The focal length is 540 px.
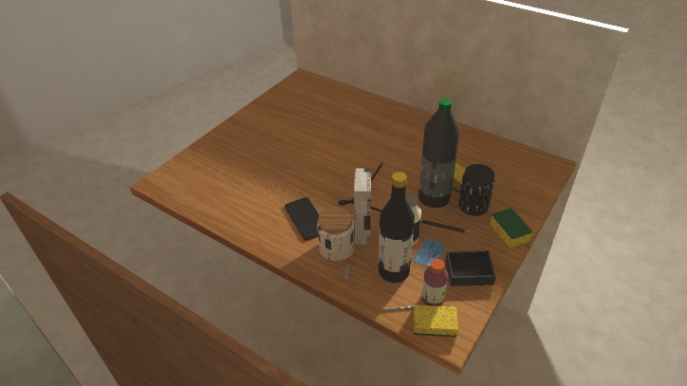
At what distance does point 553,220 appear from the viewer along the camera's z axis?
5.763ft

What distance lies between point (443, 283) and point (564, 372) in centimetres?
106.0

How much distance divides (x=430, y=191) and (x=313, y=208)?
31.6 cm

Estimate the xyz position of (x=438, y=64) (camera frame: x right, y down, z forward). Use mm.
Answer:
(295, -396, 1661)

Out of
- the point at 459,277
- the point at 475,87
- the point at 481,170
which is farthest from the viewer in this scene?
the point at 475,87

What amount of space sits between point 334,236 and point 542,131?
29.41 inches

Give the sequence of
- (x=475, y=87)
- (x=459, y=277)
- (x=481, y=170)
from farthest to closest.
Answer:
(x=475, y=87)
(x=481, y=170)
(x=459, y=277)

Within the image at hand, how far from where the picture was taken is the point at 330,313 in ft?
7.044

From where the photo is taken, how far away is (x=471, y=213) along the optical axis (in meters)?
1.422

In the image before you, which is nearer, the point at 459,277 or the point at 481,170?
the point at 459,277

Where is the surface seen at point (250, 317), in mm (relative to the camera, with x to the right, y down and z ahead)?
(-367, 494, 2145)

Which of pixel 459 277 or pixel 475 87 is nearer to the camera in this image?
pixel 459 277

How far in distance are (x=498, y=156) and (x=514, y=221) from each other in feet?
1.015

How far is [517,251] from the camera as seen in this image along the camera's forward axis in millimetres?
1336

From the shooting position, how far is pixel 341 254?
1.309m

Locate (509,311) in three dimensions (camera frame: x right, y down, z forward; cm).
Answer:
(65.7, 47.1, 212.9)

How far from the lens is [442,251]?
134.2 cm

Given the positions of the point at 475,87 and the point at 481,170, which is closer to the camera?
the point at 481,170

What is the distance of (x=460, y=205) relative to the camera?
56.51 inches

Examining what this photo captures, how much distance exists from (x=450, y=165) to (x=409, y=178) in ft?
0.665

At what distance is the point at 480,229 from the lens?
1396 millimetres

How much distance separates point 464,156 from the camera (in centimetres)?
161.4

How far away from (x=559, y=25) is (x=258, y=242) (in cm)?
95.4
